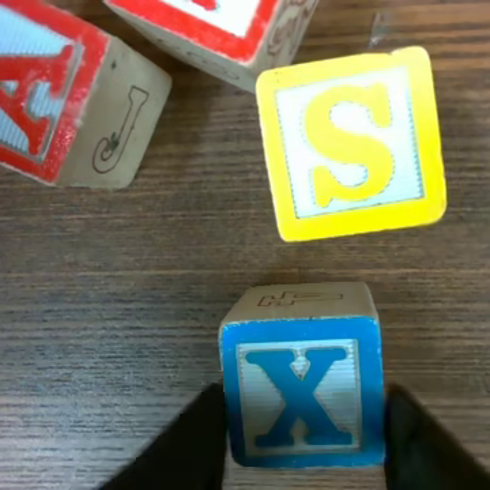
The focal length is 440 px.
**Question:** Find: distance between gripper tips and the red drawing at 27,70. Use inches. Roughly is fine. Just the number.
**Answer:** 3

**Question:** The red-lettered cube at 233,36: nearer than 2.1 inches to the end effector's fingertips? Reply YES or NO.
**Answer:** NO

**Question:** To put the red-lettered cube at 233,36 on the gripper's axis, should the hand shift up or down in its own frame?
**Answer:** up

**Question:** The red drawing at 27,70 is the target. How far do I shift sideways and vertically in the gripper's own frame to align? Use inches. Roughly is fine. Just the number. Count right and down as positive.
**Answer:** (-2, -3)

